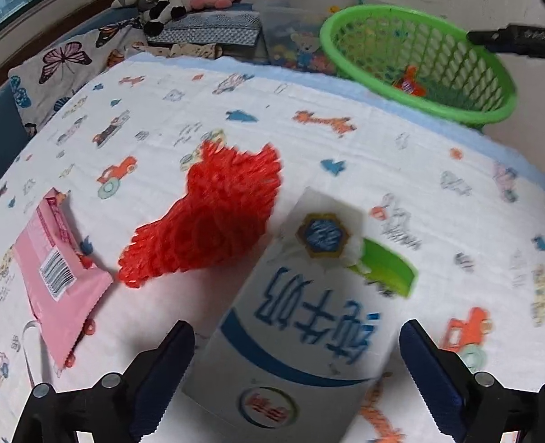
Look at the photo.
(1) In terms of distance from the camera, by what margin does the bed sheet seen at (409,165) exceed point (353,359)?
Solution: 68mm
(2) What's the z-distance of point (173,68) from the camera?
Solution: 319mm
(3) Determine whether the milk carton seen at (314,324) or point (489,191) is closer to the camera.
Solution: the milk carton seen at (314,324)
